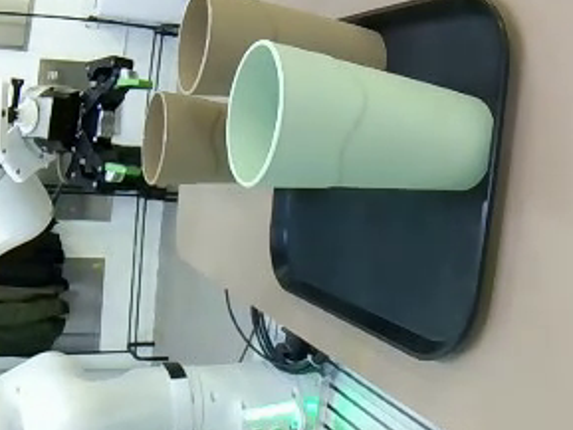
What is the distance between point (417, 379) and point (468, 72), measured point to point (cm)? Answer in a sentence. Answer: It comes to 23cm.
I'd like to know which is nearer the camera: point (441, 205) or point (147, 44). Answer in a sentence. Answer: The closer one is point (441, 205).
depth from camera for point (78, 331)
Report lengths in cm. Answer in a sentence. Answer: It's roughly 431cm from the lens.
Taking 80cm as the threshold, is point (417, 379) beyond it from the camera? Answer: no
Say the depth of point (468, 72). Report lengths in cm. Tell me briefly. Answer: Around 49cm.
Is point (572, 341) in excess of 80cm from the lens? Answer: no
